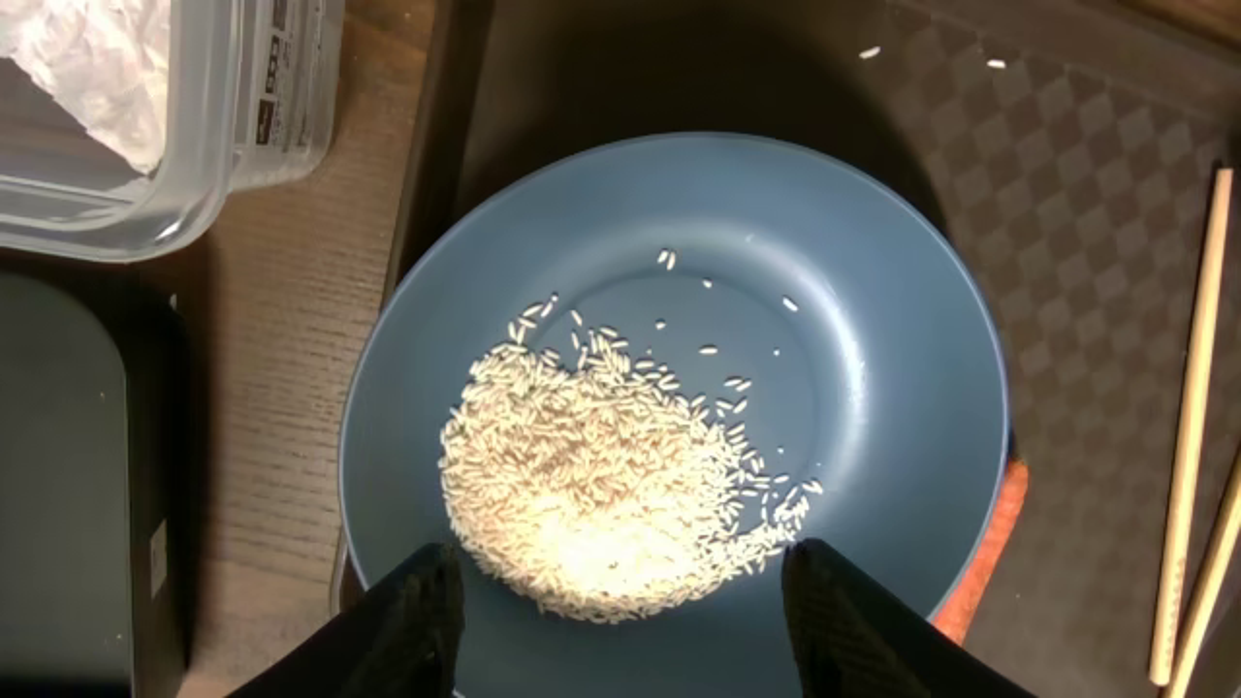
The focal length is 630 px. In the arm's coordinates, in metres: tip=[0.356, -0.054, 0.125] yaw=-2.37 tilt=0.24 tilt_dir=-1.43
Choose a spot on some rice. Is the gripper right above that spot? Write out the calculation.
Rice: pixel (588, 474)
Going straight down, the gripper lands at: (569, 353)
Error right in the image ≈ 0.006 m
Error up in the image ≈ -0.042 m
Image right, in the arm's axes = (cos(yaw), sin(yaw)) = (cos(-2.37), sin(-2.37)) = (-0.717, -0.697)
Image up, in the arm's axes = (-sin(yaw), cos(yaw)) = (0.697, -0.717)
Move = error right × image right + error up × image up = 0.006 × (-0.717, -0.697) + (-0.042) × (0.697, -0.717) = (-0.034, 0.026) m
New position = tip + move = (0.356, -0.054) + (-0.034, 0.026) = (0.322, -0.028) m
Distance to move = √((-0.034)² + 0.026²) = 0.043 m
Lined up (within 0.02 m)? 0.043 ≥ 0.02, so no
